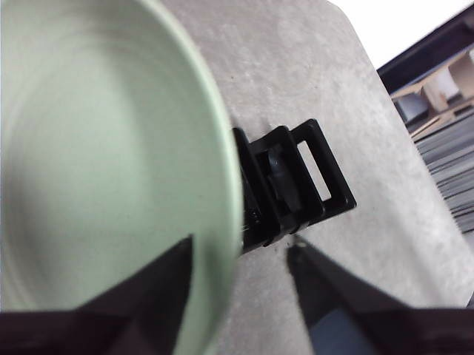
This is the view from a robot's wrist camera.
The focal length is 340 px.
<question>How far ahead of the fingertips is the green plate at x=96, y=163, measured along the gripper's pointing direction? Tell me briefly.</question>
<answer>6.2 cm more.</answer>
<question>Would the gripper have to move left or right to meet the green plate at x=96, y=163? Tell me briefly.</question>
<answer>Should be left.</answer>
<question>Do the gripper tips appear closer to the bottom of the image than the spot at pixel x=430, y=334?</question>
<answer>No.</answer>
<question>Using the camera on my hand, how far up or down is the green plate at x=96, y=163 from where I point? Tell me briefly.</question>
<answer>Around 1.7 cm up, I think.</answer>
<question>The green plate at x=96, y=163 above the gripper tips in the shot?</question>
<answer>Yes.</answer>
